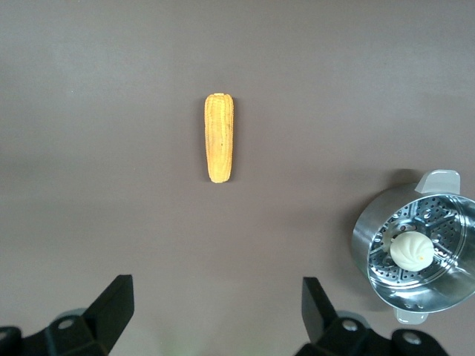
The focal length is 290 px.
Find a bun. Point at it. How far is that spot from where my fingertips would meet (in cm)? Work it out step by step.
Where the fingertips would meet: pixel (220, 283), depth ≈ 16.4 cm
Bun: pixel (410, 251), depth ≈ 55.0 cm
Ahead = object depth - fingertip depth = 55.0 - 16.4 = 38.6 cm
Right of the fingertips ≈ 34.0 cm
Down from the fingertips ≈ 8.1 cm
Distance = √(ahead² + right² + down²) = √(38.6² + 34.0² + 8.1²) = 52.1 cm
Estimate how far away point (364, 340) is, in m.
0.097
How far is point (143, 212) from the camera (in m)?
0.571
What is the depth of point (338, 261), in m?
0.602
